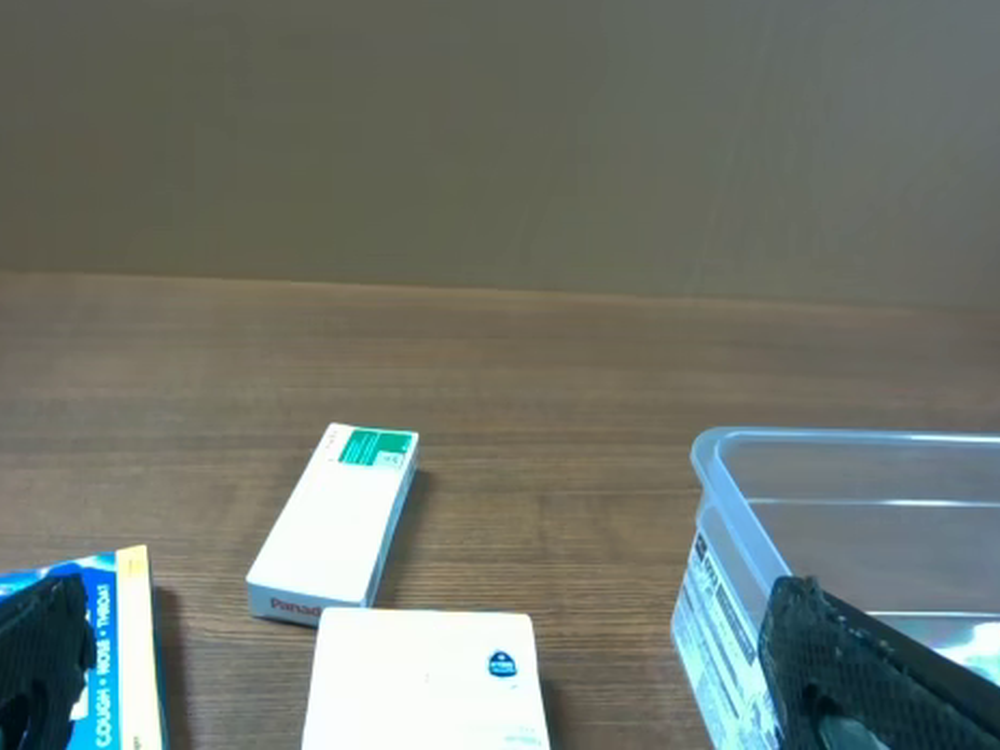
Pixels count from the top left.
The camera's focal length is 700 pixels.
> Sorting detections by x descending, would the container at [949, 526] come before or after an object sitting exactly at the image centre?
Before.
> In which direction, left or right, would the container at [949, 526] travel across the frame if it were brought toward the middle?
Left.
